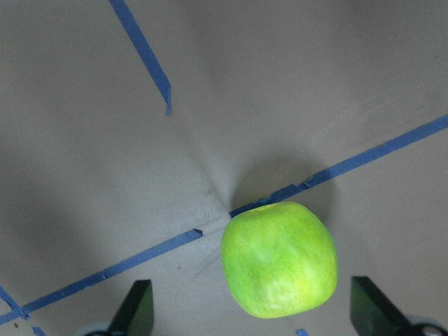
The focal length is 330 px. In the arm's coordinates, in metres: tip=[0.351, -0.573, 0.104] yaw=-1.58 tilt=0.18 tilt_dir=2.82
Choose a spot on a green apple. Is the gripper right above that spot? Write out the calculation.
Green apple: at (278, 258)
Going straight down, the gripper lands at: (247, 226)
Gap right in the image ≈ 0.019 m
Gap up in the image ≈ -0.016 m
Image right, in the arm's axes = (cos(yaw), sin(yaw)) = (cos(-1.58), sin(-1.58)) = (-0.009, -1.000)
Image up, in the arm's axes = (-sin(yaw), cos(yaw)) = (1.000, -0.009)
Move = gap right * image right + gap up * image up = 0.019 * (-0.009, -1.000) + (-0.016) * (1.000, -0.009) = (-0.016, -0.019) m
New position = tip + move = (0.351, -0.573) + (-0.016, -0.019) = (0.335, -0.592) m
Distance to move = sqrt((-0.016)^2 + (-0.019)^2) = 0.025 m
Lined up (within 0.02 m)? 0.025 >= 0.02, so no
